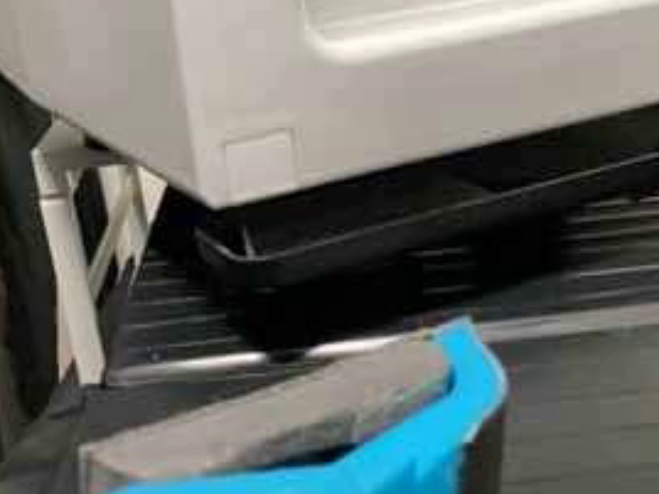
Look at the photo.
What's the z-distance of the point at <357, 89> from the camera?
275 mm
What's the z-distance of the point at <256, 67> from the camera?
262 mm
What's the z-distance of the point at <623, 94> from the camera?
316 mm
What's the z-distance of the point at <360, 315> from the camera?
298 mm
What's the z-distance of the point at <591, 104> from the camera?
312 mm
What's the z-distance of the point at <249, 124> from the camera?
266 mm
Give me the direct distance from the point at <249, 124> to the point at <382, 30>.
45 mm
